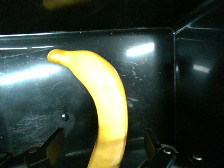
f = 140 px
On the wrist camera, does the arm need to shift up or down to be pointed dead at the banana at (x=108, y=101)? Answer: up
